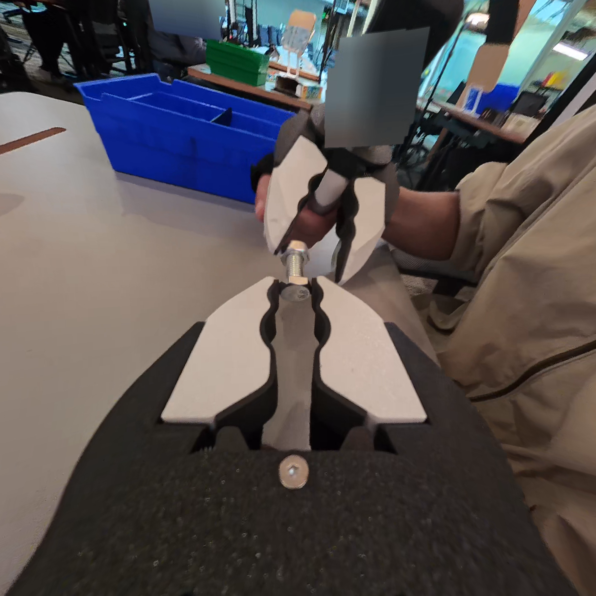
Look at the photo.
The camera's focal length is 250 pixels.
- What's the difference between how far pixel (250,88) is and how far pixel (95,207) is from the camera? (Unit: centimetres) Use a full sentence.
- The range offset of pixel (250,88) beyond pixel (95,207) is 102.8 cm.
- What depth does the camera see pixel (3,399) at? (Unit: centimetres) Use a full sentence.
- From the viewpoint of this photo, pixel (3,399) is 15.9 cm away.
- Any idea how far pixel (158,68) is from pixel (258,297)? (Unit: centimetres) Use a full sentence.
- Pixel (258,297) lies at a distance from pixel (158,68) of about 238.1 cm.
